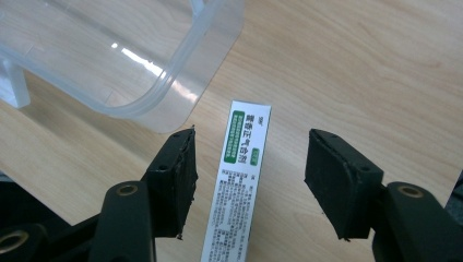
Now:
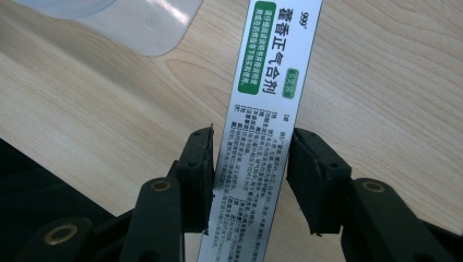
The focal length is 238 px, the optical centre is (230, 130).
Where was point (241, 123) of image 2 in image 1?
[226, 181]
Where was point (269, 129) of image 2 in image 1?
[242, 184]
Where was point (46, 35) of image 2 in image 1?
[85, 118]
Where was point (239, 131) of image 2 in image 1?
[224, 186]
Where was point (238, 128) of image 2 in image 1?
[224, 184]
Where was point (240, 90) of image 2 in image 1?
[225, 160]
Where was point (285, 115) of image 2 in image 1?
[252, 175]
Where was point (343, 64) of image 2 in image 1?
[301, 139]
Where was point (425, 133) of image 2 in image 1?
hidden
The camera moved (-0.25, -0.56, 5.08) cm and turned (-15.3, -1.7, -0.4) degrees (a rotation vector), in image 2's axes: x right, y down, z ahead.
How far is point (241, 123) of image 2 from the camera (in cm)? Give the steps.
In image 1: (226, 181)
Lens distortion: small
Corrected for the turn = (226, 181) rotated by (15.3, 1.7, 0.4) degrees = (233, 117)
Parallax in x = 233 − 241 = -8 px, too small to triangulate
Depth ≈ 9.2 cm
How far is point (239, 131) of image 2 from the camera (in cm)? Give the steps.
In image 1: (224, 186)
Lens distortion: small
Corrected for the turn = (224, 186) rotated by (15.3, 1.7, 0.4) degrees = (231, 121)
Parallax in y = 121 − 131 = -10 px
Pixels from centre = 121 − 130 = -9 px
Depth = (focal length × move down − pixels from centre × move ahead) ÷ parallax = (238 × (-0.56) − (-9) × 5.08) ÷ (-10) = (-133.28 − (-45.72)) ÷ (-10) = -87.56 ÷ (-10) = 8.8 cm
